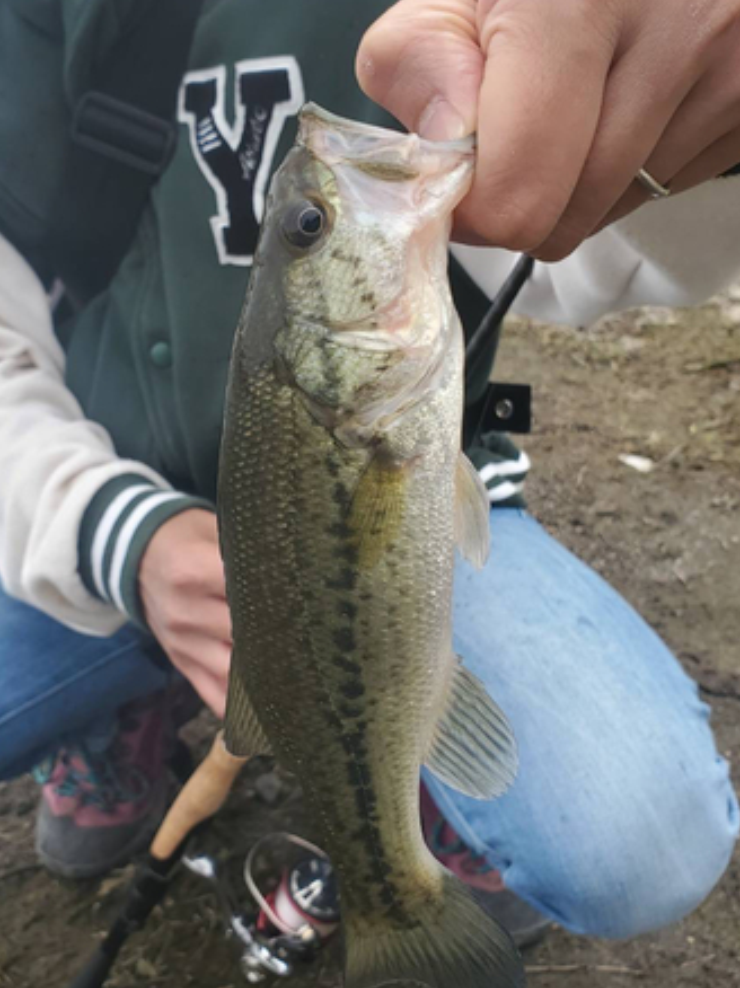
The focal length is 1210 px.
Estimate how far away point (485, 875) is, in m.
0.60
